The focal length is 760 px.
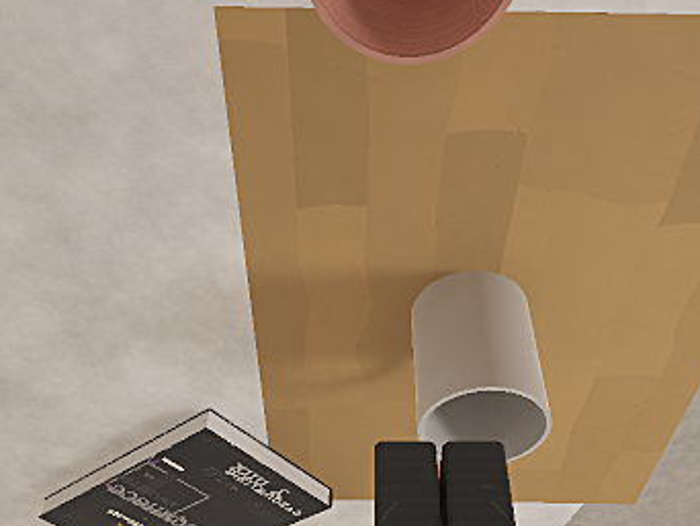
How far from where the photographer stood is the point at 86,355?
56.7 centimetres

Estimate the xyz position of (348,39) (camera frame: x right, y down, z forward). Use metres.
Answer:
(0.000, -0.084, 0.302)

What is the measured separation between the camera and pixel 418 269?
50.5cm

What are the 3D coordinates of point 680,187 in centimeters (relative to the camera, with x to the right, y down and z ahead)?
(19.8, -4.4, 46.0)

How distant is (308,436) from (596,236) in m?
0.29

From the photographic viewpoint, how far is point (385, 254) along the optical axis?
49.8 cm

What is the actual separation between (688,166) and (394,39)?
22.9 centimetres

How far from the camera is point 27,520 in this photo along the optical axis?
73.1cm

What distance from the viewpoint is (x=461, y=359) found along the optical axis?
450 mm

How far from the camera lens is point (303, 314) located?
0.54 m

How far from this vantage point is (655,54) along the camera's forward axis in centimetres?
40.6

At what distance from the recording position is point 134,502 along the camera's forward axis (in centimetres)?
66.6

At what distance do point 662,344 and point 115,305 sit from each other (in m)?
0.40
